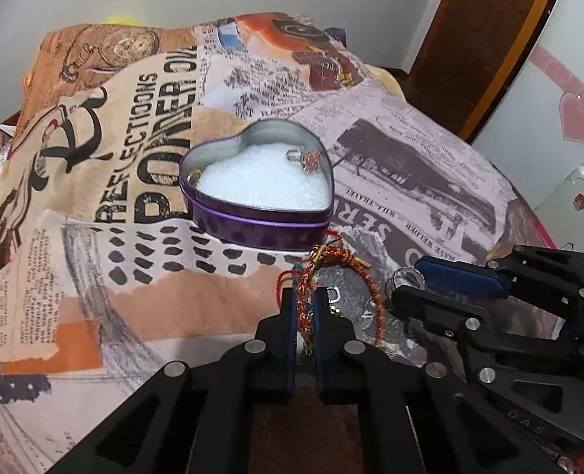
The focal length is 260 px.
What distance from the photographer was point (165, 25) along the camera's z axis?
0.824m

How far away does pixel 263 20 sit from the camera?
498mm

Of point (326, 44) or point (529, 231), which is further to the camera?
point (326, 44)

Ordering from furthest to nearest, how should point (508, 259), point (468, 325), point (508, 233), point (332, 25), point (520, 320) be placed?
point (332, 25)
point (508, 233)
point (520, 320)
point (508, 259)
point (468, 325)

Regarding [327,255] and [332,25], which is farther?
[332,25]

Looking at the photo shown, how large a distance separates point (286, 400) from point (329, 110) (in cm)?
26.4

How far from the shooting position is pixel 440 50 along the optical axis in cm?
132.4

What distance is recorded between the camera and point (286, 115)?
0.791ft

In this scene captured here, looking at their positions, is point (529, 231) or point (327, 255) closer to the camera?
point (327, 255)

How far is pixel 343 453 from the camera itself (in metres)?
0.085

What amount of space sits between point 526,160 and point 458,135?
1.206 ft

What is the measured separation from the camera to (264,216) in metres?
0.138

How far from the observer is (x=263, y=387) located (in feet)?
0.223

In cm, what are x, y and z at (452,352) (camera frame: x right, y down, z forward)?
(9.2, 6.8, 12.1)

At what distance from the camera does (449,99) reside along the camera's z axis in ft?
4.759

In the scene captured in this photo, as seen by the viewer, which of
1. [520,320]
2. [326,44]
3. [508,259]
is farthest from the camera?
[326,44]

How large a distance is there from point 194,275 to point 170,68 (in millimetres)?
256

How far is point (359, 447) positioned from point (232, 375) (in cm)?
7.7

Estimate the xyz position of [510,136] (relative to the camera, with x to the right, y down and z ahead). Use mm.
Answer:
(925, -429, 767)

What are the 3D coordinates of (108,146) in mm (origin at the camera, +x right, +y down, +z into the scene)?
(-163, -78, 180)

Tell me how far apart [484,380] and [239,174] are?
17.0 centimetres

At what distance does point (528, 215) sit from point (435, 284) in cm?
22.9

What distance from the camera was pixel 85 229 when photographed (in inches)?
4.63
